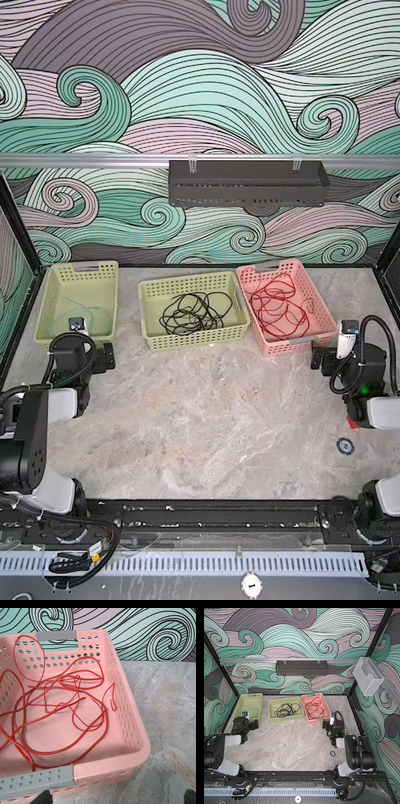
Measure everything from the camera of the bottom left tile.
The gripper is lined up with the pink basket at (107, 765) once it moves 0.8 centimeters to the left and 0.8 centimeters up.
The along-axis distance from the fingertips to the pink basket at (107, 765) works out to 2.3 centimeters.
